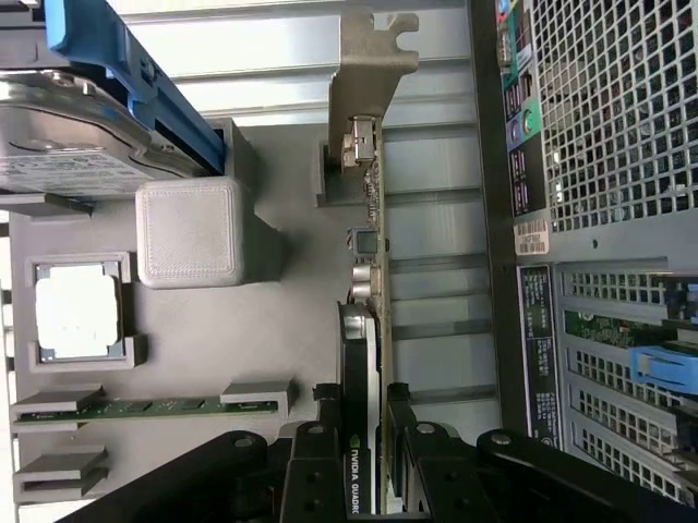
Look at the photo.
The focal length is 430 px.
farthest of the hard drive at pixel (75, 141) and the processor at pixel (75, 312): The processor
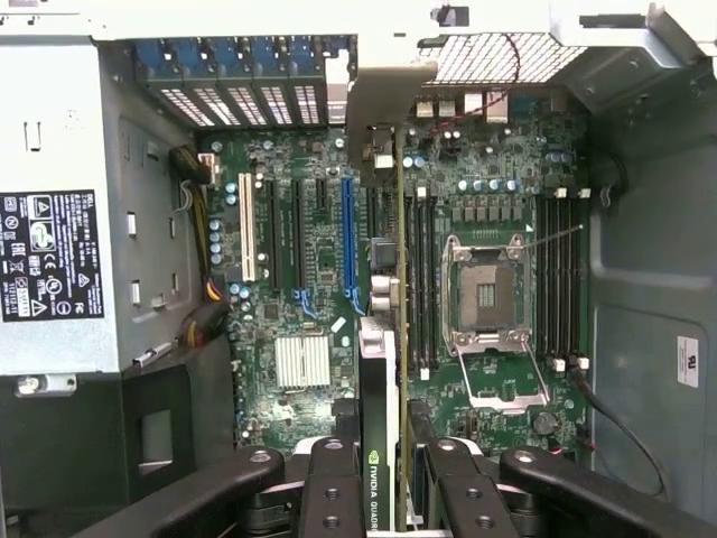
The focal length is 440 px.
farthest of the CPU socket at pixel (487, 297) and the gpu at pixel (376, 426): The CPU socket
